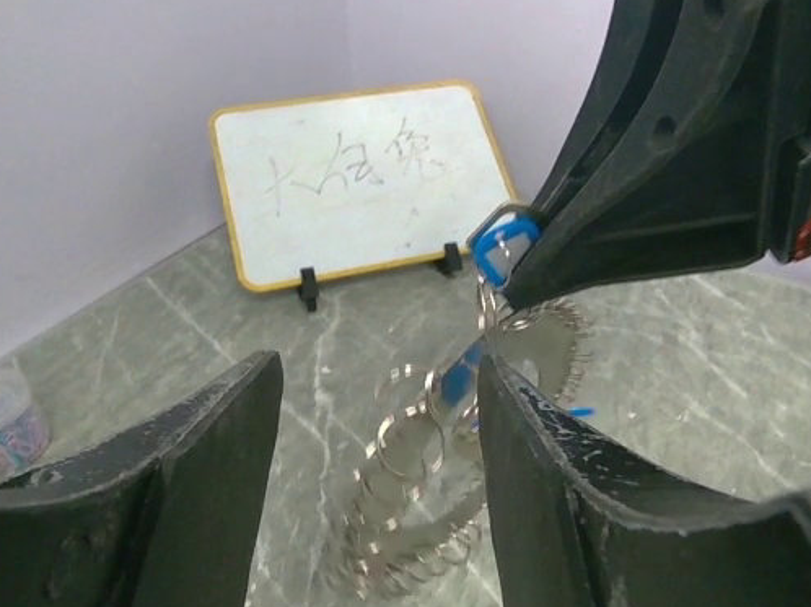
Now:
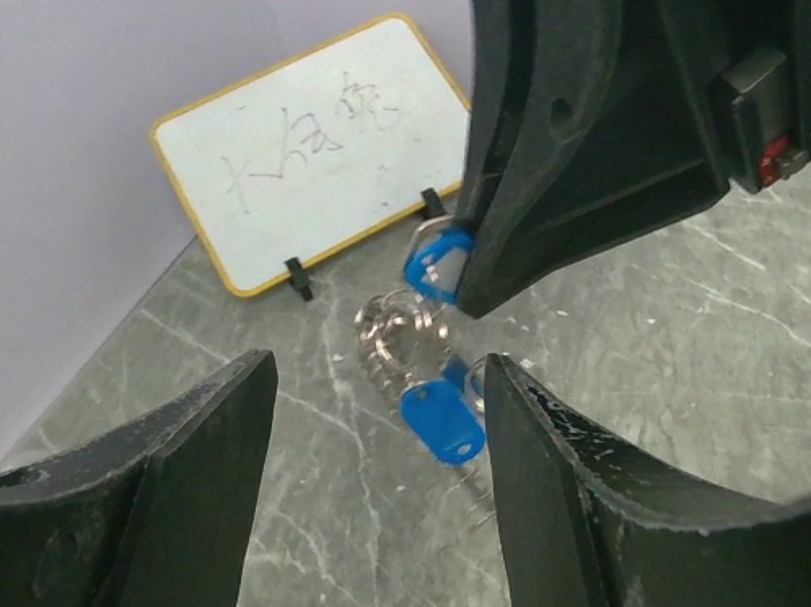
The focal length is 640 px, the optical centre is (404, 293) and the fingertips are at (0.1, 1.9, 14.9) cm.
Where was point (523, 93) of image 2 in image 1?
[630, 115]
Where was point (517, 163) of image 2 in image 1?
[607, 168]
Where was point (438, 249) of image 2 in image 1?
[510, 230]
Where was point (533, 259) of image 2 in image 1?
[583, 268]
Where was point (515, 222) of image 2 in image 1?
[587, 220]
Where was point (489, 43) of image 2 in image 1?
[614, 69]
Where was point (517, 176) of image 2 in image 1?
[603, 179]
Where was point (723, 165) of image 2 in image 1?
[767, 229]
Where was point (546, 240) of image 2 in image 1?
[601, 252]
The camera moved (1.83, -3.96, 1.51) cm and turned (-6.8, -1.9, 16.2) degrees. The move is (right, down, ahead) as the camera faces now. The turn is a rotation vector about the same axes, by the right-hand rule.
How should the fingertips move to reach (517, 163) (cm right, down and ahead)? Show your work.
Match in image 1: (607, 168)
Lens distortion: small
Corrected for the turn = (607, 168) rotated by (6.8, 1.9, -16.2) degrees = (582, 28)
Parallax in y = 28 − 163 = -135 px
Pixels from centre = 28 − 293 = -265 px
Depth = (focal length × move down − pixels from centre × move ahead) / parallax = (640 × (-3.96) − (-265) × 1.51) / (-135) = (-2534.4 − (-400.15)) / (-135) = -2134.25 / (-135) = 15.8 cm
Right of the camera = (x − centre x) × depth / focal length = (517 − 404) × 15.8 / 640 = 2.8 cm
Down from the camera = (y − centre y) × depth / focal length = (163 − 293) × 15.8 / 640 = -3.2 cm
From the fingertips = (right, down, depth) − fingertips = (2.8, -3.2, 15.8) − (0.1, 1.9, 14.9) = (2.7, -5.1, 0.9) cm
Between the fingers? no
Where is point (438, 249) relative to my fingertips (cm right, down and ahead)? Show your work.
Match in image 1: (510, 230)
Lens distortion: small
Corrected for the turn = (510, 230) rotated by (6.8, 1.9, -16.2) degrees = (501, 121)
Parallax in y = 121 − 249 = -128 px
Pixels from centre = 121 − 293 = -172 px
Depth = (focal length × move down − pixels from centre × move ahead) / parallax = (640 × (-3.96) − (-172) × 1.51) / (-128) = (-2534.4 − (-259.72)) / (-128) = -2274.68 / (-128) = 17.8 cm
Right of the camera = (x − centre x) × depth / focal length = (438 − 404) × 17.8 / 640 = 0.9 cm
Down from the camera = (y − centre y) × depth / focal length = (249 − 293) × 17.8 / 640 = -1.2 cm
From the fingertips = (right, down, depth) − fingertips = (0.9, -1.2, 17.8) − (0.1, 1.9, 14.9) = (0.8, -3.1, 2.9) cm
Between the fingers? no
